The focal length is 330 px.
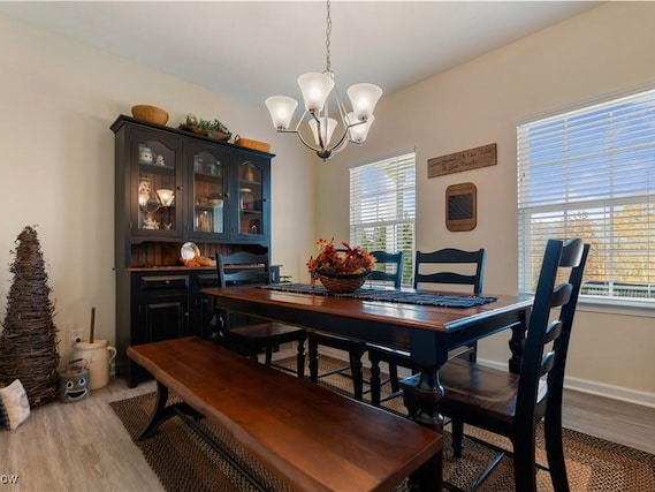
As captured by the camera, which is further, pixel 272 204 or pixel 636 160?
pixel 272 204

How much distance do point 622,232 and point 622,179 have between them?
14.8 inches

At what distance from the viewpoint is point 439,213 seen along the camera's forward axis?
11.1 ft

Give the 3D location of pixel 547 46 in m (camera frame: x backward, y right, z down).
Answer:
(-2.73, 1.77, -1.61)

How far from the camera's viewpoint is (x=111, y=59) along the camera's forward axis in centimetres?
297

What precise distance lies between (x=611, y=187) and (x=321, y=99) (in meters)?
2.21

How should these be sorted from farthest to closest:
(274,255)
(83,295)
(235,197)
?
(274,255), (235,197), (83,295)

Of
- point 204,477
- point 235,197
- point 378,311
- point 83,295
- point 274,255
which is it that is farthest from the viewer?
point 274,255

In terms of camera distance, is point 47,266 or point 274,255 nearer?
point 47,266

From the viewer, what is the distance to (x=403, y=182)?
3.72m

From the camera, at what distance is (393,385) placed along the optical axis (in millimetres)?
2348

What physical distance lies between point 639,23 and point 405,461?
3.22 meters

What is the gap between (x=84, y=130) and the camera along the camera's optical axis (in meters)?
2.82

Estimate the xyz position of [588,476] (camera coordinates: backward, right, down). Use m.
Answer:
(-1.57, 1.21, 1.07)

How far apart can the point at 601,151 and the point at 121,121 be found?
373cm

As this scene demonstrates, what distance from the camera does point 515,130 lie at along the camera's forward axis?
2.89 meters

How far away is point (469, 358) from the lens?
6.69 feet

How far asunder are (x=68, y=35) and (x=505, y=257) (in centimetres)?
413

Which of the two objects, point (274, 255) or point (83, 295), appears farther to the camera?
point (274, 255)

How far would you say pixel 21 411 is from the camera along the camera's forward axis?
201cm

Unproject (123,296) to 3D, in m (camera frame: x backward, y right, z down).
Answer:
(-2.76, -1.70, 0.42)

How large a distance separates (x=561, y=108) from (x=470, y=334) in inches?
93.2

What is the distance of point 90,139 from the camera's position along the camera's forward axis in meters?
2.84
